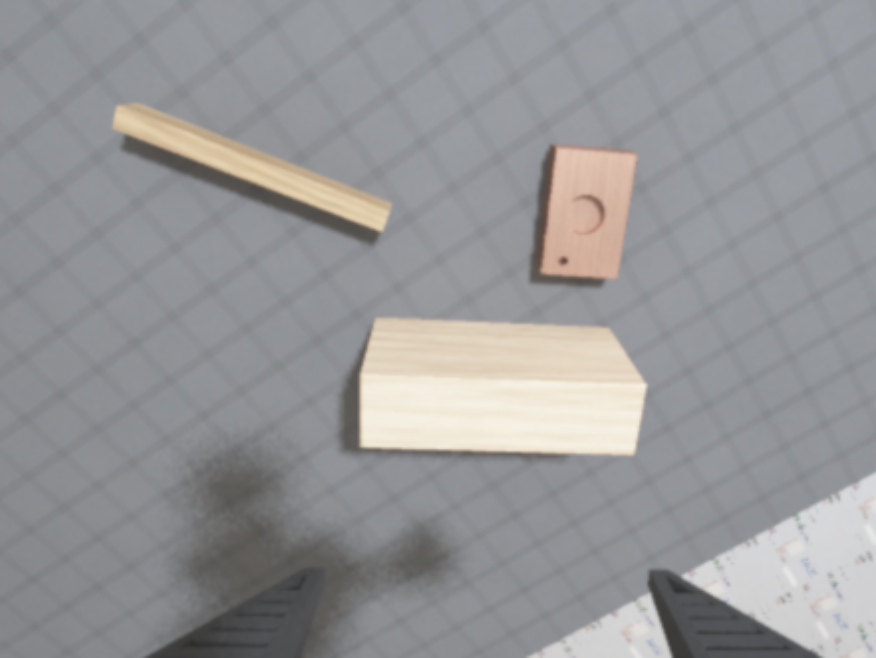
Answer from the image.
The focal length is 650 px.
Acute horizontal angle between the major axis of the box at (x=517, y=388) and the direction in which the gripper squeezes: 4 degrees
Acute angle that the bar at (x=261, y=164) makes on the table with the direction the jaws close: 23 degrees
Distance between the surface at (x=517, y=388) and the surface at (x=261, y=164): 6 inches
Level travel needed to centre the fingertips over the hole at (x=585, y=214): 3 inches
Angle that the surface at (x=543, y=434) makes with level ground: 0 degrees
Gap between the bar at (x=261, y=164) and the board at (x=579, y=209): 3 inches
